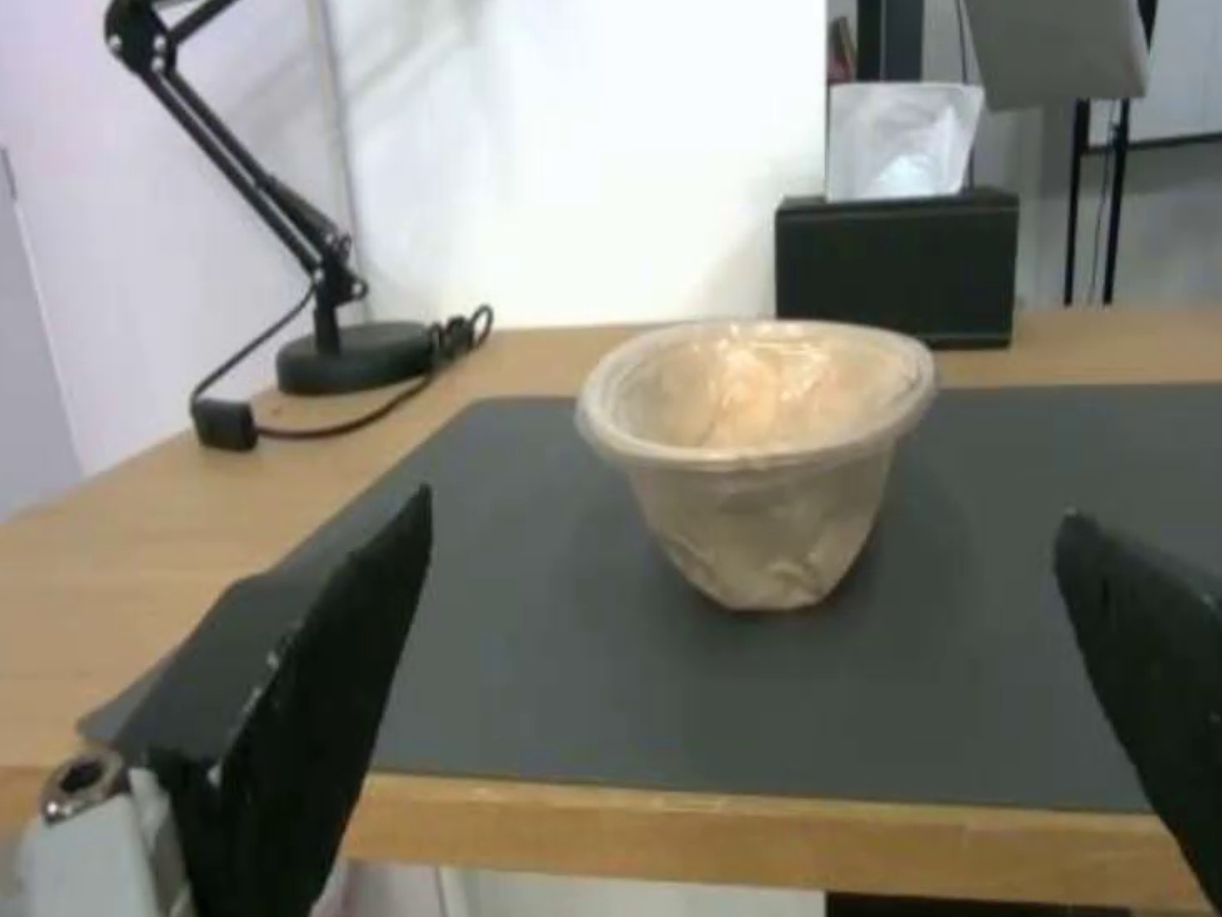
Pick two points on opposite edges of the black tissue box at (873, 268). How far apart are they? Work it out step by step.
True size ≈ 19.4 cm
Endpoints: (775, 268), (1014, 268)
Size in the image = 1014 - 775 = 239 px
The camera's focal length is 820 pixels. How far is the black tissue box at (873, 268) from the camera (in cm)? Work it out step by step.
Depth = focal length · true size / size in the image = 820 · 19.4 / 239 = 66.6 cm
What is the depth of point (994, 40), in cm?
195.9
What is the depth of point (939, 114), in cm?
69.3
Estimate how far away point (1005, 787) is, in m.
0.251
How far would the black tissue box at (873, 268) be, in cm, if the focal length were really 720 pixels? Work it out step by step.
Depth = focal length · true size / size in the image = 720 · 19.4 / 239 = 58.4 cm
